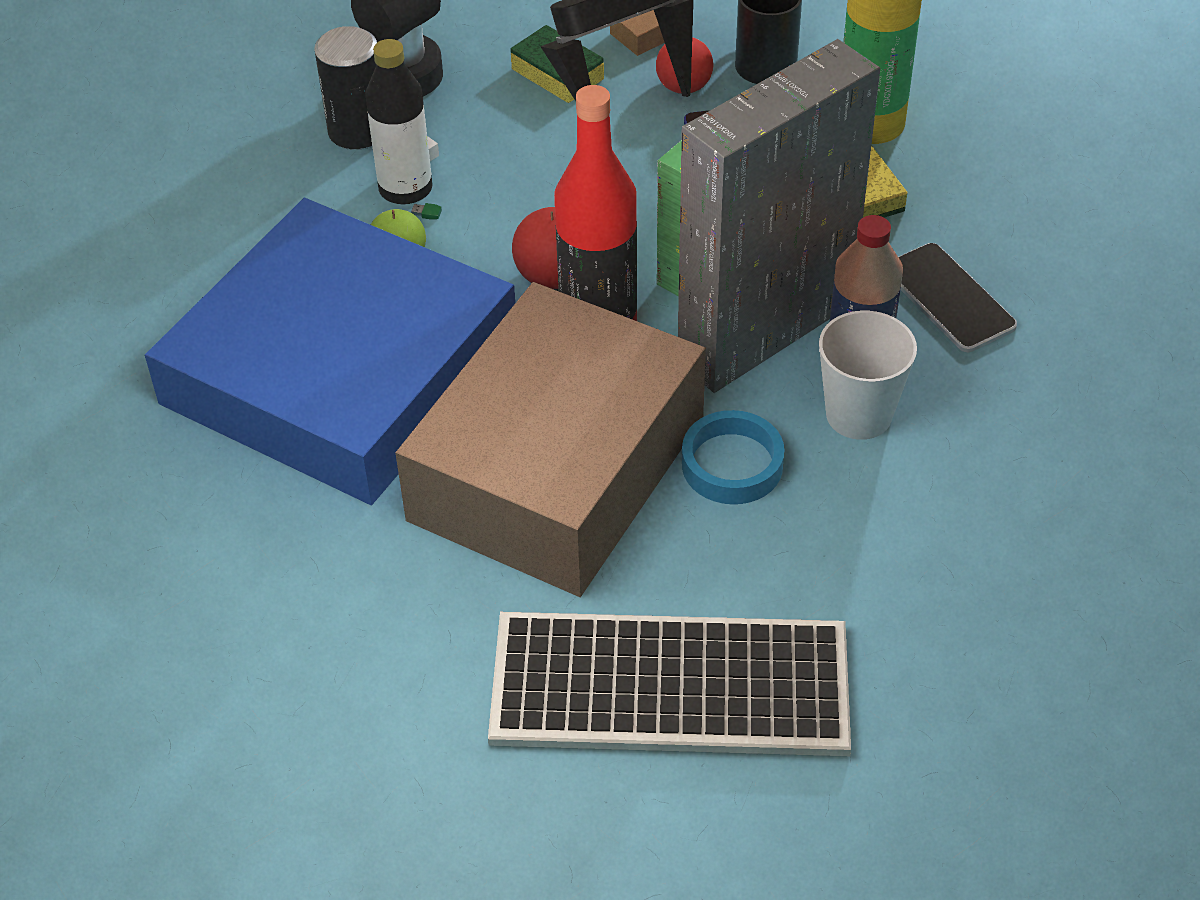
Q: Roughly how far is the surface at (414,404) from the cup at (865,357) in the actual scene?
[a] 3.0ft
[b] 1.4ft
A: b
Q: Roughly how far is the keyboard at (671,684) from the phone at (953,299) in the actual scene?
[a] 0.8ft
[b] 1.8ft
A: b
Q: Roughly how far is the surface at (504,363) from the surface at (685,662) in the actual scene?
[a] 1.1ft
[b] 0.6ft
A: a
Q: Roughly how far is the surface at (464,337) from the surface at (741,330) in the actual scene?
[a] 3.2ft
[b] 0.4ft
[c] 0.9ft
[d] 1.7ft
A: c
